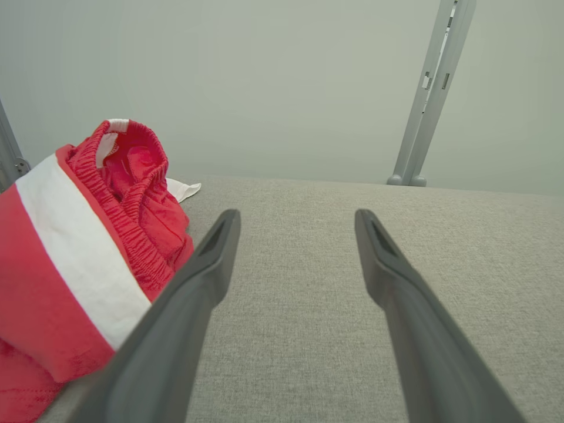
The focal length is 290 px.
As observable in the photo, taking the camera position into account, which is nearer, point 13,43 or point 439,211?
point 439,211

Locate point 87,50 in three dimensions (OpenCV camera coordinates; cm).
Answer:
(-41.7, -34.6, 59.9)

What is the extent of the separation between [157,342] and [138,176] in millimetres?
216

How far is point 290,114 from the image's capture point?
0.68 meters

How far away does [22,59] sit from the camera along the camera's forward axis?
1.977 feet

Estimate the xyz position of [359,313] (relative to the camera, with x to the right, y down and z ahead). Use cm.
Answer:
(6.2, 8.2, 23.2)

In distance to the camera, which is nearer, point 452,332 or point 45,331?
point 452,332

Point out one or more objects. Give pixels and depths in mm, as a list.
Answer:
- gathered elastic waistband (132, 194): 219 mm

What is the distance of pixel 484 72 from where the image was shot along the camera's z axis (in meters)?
0.63

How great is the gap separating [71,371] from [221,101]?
24.32 inches

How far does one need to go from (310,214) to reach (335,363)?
0.18m

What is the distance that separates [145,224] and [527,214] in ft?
1.56

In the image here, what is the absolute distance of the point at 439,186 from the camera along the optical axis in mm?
788

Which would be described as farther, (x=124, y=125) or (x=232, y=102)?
(x=232, y=102)

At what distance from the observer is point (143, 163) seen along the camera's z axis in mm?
261

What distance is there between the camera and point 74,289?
0.16 metres

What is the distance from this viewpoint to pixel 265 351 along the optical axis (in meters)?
0.20

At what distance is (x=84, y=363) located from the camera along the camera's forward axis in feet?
0.50
